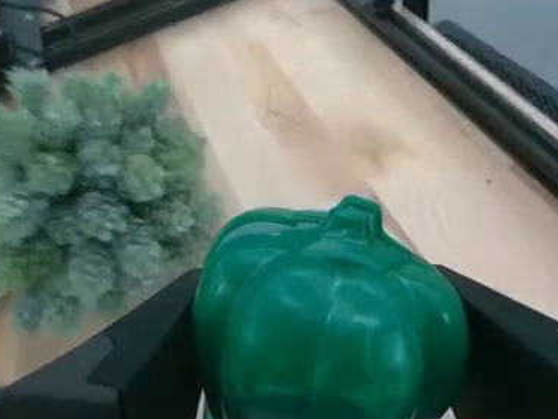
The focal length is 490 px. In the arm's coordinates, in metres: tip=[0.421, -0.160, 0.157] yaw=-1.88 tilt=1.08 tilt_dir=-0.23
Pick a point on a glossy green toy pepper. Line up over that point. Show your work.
Glossy green toy pepper: at (330, 322)
Spot straight below the gripper: (317, 283)
Gap right in the image ≈ 0.003 m
Gap up in the image ≈ -0.024 m
Image right, in the arm's axes = (cos(yaw), sin(yaw)) = (cos(-1.88), sin(-1.88)) = (-0.304, -0.953)
Image up, in the arm's axes = (-sin(yaw), cos(yaw)) = (0.953, -0.304)
Move = gap right × image right + gap up × image up = 0.003 × (-0.304, -0.953) + (-0.024) × (0.953, -0.304) = (-0.024, 0.004) m
New position = tip + move = (0.421, -0.160) + (-0.024, 0.004) = (0.397, -0.156) m
Distance to move = √((-0.024)² + 0.004²) = 0.024 m
Lined up before the move (within 0.02 m)? 0.024 ≥ 0.02, so no
